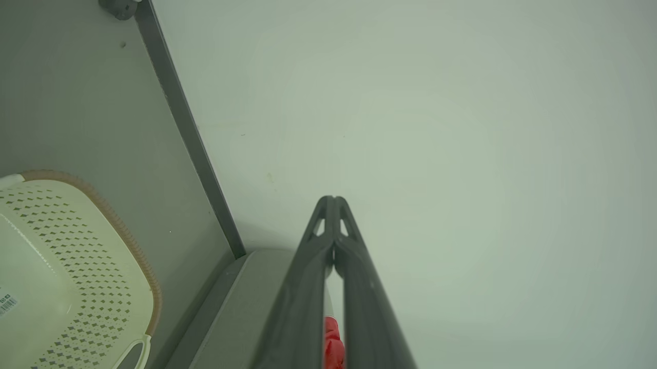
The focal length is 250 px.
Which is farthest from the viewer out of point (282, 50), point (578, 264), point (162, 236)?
point (578, 264)

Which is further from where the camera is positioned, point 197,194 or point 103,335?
point 197,194

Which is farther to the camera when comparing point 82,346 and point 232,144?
point 232,144

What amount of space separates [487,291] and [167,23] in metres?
1.117

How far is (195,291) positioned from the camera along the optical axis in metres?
0.686

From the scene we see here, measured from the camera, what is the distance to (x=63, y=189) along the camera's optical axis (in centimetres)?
26.3

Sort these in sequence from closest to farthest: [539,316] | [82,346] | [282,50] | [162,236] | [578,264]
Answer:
[82,346] → [282,50] → [162,236] → [578,264] → [539,316]

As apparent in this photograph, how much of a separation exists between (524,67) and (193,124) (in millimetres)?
752

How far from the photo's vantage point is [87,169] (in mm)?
420

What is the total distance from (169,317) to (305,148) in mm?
532

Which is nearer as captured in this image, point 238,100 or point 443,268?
point 238,100

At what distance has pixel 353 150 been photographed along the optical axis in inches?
24.28

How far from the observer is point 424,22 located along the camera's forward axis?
46.7 centimetres

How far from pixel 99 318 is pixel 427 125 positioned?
2.405 ft

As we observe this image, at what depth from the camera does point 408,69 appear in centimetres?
51.3

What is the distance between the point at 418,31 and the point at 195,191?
2.231 ft

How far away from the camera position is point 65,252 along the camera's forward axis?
1.106 ft

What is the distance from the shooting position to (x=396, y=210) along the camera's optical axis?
699 millimetres

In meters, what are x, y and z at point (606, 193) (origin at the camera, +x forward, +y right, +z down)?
(0.585, 0.694, -0.008)

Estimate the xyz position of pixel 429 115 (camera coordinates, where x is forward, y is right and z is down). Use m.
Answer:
(0.559, 0.225, -0.185)

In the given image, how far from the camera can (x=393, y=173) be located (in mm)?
641

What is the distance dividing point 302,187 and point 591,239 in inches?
31.70

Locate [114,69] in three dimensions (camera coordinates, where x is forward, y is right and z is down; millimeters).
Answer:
(473, -435, -258)
